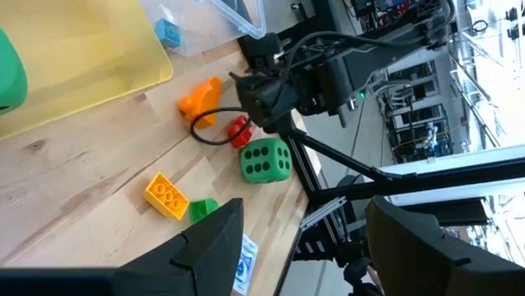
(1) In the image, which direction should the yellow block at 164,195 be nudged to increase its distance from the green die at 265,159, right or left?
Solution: Left.
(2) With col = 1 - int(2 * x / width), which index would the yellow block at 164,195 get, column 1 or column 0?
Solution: Column 1.
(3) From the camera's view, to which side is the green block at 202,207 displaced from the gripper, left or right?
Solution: Left.
